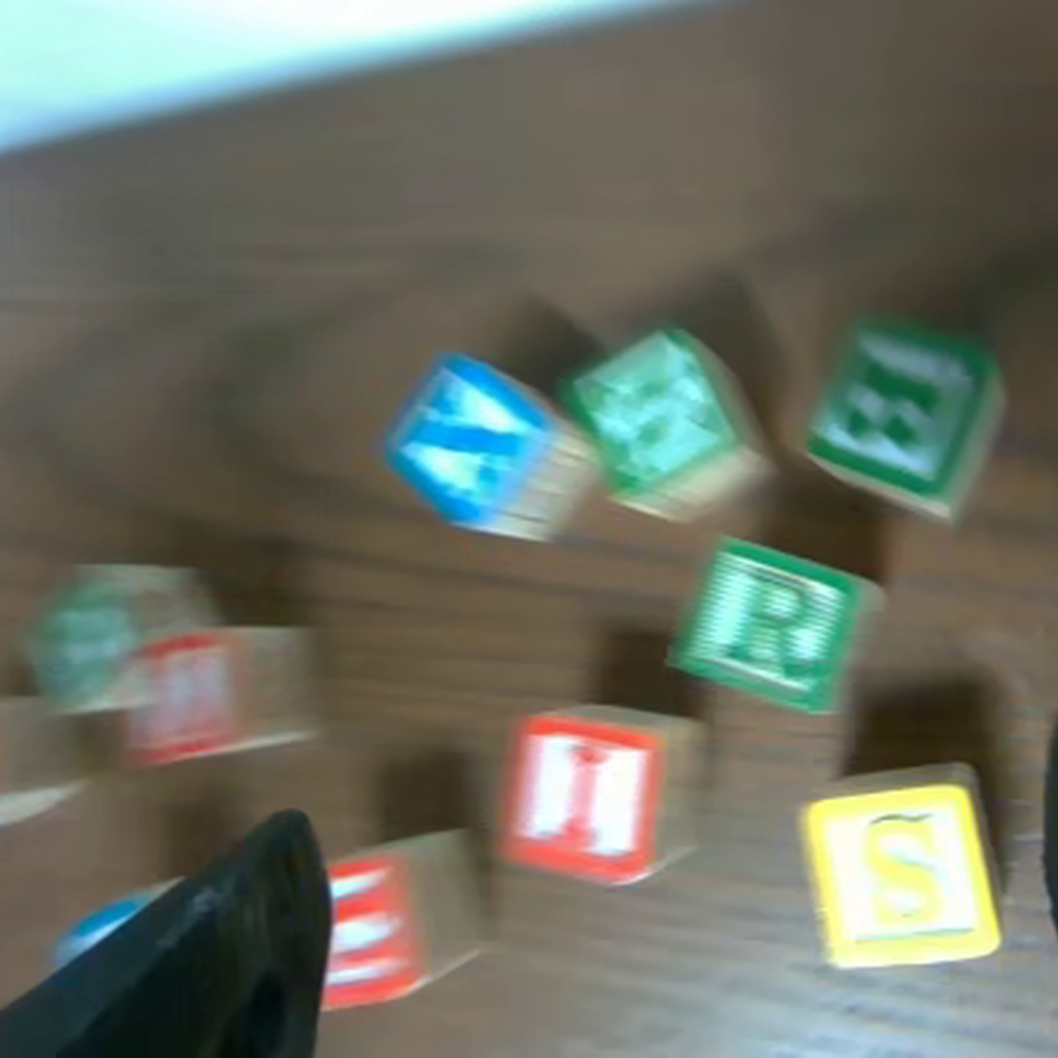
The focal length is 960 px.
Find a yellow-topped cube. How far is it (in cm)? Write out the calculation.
Pixel: (891, 824)
Edge pixels: (886, 775), (916, 961)
Span in pixels = √((916 − 886)² + (961 − 775)²) = 188 px
True span ≈ 3.3 cm
Depth = focal length × true span / span in pixels = 960 × 3.3 / 188 = 16.9 cm
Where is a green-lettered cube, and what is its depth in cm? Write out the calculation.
Pixel: (768, 633)
Edge pixels: (698, 599), (851, 652)
Span in pixels = √((851 − 698)² + (652 − 599)²) = 162 px
True span ≈ 3.2 cm
Depth = focal length × true span / span in pixels = 960 × 3.2 / 162 = 19.0 cm
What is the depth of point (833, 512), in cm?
21.8
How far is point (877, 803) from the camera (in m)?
0.18
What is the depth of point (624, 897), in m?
0.23
